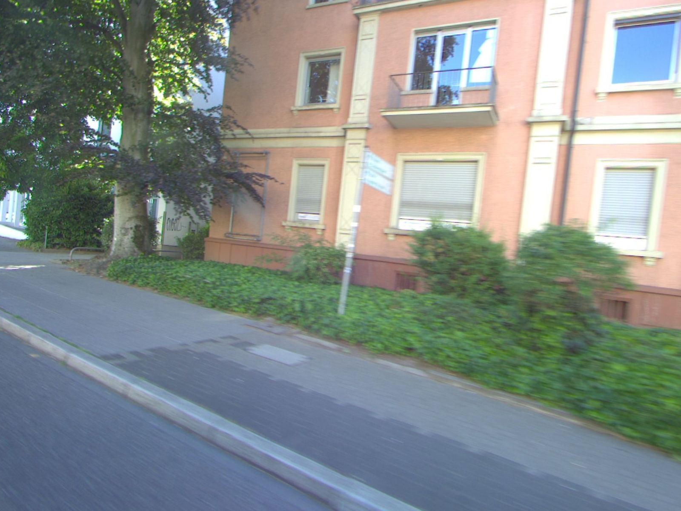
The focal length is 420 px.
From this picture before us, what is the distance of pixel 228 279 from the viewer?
953 centimetres

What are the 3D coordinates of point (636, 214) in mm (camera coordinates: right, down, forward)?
(6984, -923, 9866)

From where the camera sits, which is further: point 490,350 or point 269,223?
point 269,223

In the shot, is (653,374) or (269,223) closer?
(653,374)

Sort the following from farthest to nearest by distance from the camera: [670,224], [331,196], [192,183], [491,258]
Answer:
[331,196] → [192,183] → [670,224] → [491,258]

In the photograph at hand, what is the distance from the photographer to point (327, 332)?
654 centimetres

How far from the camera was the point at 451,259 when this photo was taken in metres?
7.75

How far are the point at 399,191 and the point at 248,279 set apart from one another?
191 inches

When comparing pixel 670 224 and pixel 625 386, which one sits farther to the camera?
pixel 670 224

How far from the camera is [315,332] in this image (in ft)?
22.0

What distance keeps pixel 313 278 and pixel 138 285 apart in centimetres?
425

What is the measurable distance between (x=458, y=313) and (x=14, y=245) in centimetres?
2262

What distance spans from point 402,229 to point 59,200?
1512cm

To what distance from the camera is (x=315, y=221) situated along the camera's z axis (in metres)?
13.8

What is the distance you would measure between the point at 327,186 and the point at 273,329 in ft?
23.8

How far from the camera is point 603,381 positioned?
4.33 m

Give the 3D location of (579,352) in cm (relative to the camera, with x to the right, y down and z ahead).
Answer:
(304, 119, 528)

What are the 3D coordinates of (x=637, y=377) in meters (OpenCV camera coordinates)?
(3.01, 1.19, 4.19)

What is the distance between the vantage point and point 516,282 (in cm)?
522

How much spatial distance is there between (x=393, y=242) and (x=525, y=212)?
11.3 feet

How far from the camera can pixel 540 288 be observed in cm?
498

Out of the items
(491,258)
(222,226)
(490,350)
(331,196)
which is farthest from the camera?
(222,226)

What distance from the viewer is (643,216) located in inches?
385
